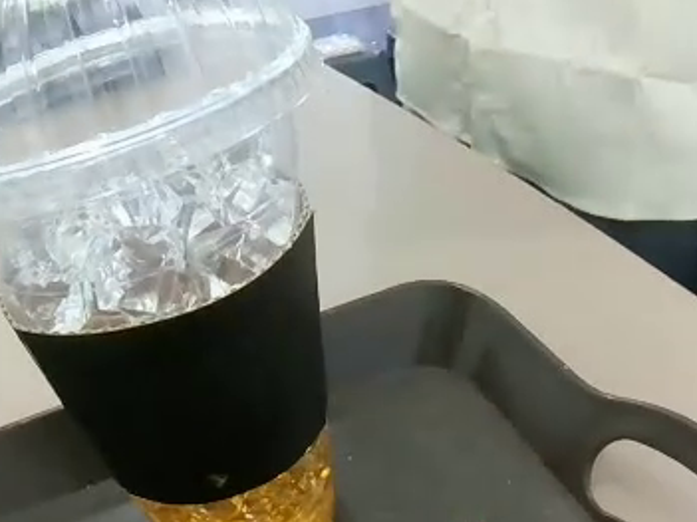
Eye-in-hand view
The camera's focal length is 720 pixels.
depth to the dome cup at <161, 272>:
4.9 in
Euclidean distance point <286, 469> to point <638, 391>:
5.9 in
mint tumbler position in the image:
mint tumbler not found
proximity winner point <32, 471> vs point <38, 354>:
point <38, 354>
